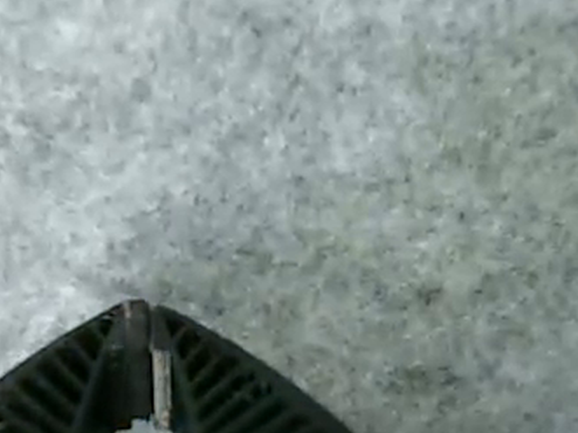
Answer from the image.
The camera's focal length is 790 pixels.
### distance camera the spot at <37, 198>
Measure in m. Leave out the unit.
0.115

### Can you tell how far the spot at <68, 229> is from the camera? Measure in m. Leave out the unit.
0.116

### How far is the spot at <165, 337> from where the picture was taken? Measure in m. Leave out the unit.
0.114

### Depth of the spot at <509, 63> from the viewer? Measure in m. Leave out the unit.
0.124

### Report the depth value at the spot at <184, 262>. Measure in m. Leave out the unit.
0.120

